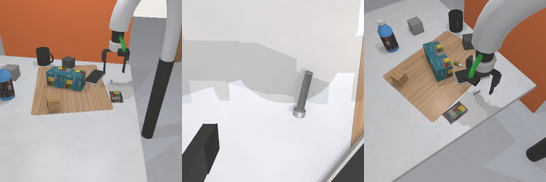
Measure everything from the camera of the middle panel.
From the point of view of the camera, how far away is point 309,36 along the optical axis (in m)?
0.170

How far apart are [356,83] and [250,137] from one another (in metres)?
0.092

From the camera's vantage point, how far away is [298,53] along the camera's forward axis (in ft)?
0.573

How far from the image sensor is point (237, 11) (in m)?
0.166

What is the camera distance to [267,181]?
214mm

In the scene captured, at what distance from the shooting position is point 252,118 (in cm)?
19.4

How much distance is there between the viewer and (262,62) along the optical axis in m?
0.178

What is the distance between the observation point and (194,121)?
0.196 metres

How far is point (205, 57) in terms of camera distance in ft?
0.584

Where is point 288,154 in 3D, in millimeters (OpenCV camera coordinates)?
(13, 52, 204)

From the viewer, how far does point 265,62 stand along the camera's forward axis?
178 mm

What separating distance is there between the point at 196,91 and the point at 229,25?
5.5cm

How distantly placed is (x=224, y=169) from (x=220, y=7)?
129 millimetres

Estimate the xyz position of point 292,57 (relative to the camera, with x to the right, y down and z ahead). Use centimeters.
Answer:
(1.4, -2.4, 17.6)

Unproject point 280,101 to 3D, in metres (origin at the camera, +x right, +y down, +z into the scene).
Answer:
(0.005, 0.008, 0.188)
